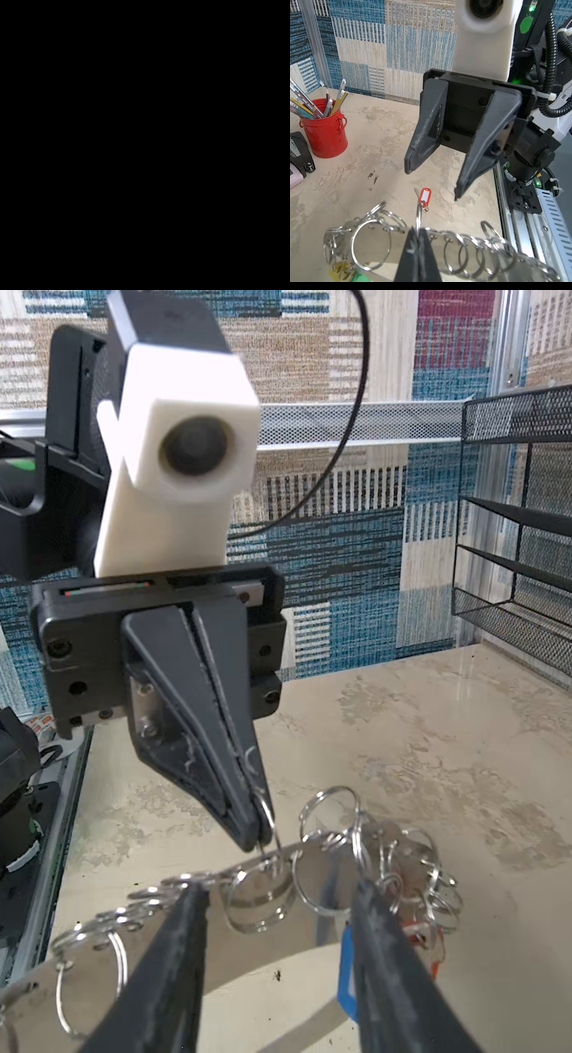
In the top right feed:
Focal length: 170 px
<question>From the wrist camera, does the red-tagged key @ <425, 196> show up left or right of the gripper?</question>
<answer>right</answer>
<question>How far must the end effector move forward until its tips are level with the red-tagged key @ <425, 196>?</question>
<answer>roughly 23.1 cm</answer>
